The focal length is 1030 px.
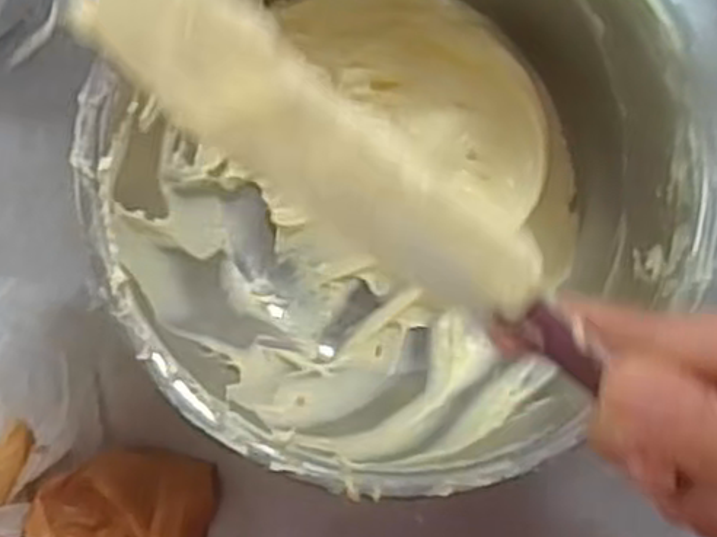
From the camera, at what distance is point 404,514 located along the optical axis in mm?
542

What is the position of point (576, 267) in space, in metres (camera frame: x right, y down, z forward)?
(0.115, 0.000, 0.536)

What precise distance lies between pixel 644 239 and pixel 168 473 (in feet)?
0.86

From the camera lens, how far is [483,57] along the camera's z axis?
0.51m

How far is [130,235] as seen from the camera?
0.46 metres

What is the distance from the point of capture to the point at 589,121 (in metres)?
0.53

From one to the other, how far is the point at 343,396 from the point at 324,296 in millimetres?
60

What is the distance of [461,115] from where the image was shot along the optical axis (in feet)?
1.71

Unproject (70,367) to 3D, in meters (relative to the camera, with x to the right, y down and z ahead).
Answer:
(-0.145, 0.051, 0.531)

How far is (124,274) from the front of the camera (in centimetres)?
44.3

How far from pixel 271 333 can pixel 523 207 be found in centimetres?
14.6

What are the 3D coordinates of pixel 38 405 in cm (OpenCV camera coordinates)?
(-15.4, 6.7, 50.6)

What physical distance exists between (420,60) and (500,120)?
0.164 feet

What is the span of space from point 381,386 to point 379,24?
0.600 feet

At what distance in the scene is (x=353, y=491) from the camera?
1.403ft

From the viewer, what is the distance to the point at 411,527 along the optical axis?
54.0 centimetres

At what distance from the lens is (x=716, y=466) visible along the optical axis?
0.23 metres
